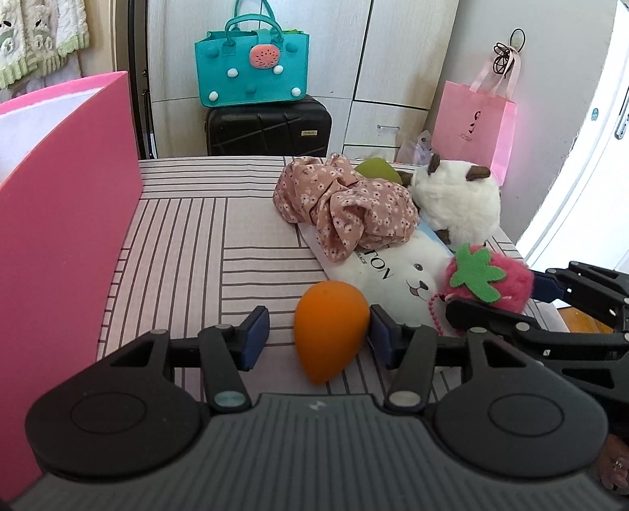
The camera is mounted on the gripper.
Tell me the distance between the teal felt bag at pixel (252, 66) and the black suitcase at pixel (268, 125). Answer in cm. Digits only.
17.2
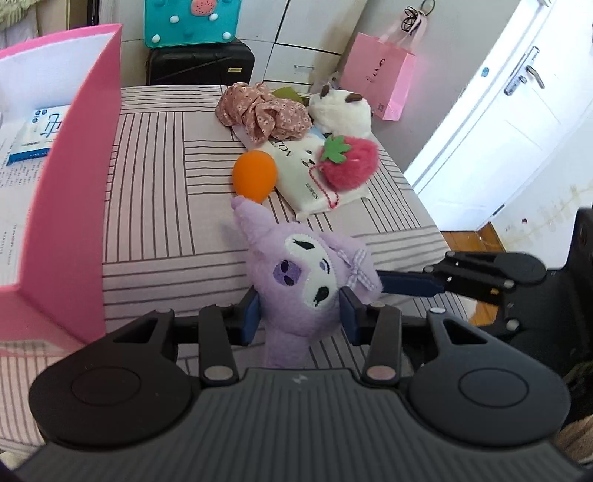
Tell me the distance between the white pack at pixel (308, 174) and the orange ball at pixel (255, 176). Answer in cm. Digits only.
5.8
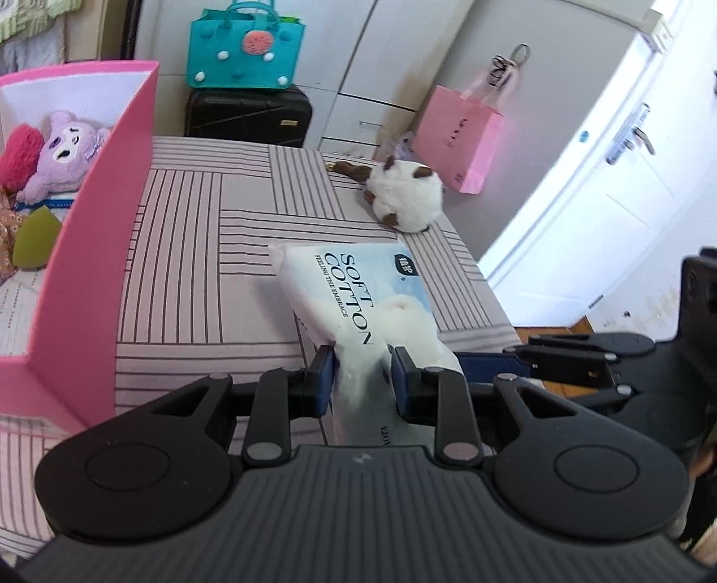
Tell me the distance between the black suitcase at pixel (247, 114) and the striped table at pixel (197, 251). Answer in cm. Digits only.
68.8
